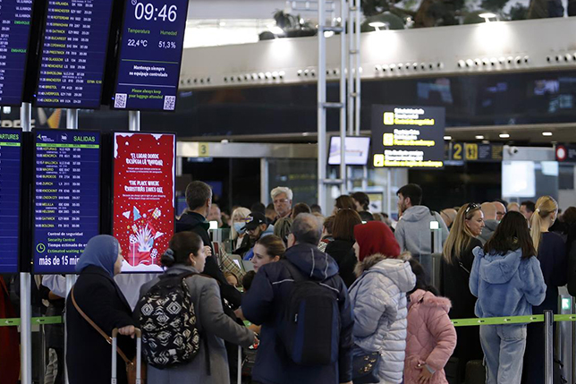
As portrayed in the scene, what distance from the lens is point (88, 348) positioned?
13815 mm

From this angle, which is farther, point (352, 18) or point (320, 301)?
point (352, 18)

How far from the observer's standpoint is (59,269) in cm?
1580

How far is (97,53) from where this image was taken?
1621 centimetres

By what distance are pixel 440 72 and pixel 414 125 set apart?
7.27 metres

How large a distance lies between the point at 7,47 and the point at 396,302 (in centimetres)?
325

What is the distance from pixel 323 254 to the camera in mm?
13083

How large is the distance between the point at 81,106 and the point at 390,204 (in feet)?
95.9

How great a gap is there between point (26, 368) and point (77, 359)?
2635 millimetres

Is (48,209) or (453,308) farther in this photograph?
(453,308)

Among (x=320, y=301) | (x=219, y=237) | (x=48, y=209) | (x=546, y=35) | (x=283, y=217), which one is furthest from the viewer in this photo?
(x=546, y=35)

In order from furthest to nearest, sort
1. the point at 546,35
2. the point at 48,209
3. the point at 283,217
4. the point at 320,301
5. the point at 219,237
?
the point at 546,35 > the point at 219,237 > the point at 283,217 > the point at 48,209 > the point at 320,301

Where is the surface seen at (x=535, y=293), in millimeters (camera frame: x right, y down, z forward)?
(1655, 676, 17961)

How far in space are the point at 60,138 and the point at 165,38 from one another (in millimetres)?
1211

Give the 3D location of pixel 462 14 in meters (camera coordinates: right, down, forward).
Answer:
(3.42, -3.46, 52.54)

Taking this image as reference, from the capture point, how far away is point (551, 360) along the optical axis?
17505 millimetres

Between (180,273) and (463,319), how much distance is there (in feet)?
20.7

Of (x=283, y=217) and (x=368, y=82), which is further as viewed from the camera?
(x=368, y=82)

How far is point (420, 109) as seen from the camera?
36.8 meters

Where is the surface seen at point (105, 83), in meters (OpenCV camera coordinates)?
(-1.11, -0.66, 16.43)

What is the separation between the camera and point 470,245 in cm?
1948

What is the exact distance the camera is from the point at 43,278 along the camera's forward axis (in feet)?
58.4

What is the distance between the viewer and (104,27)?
638 inches
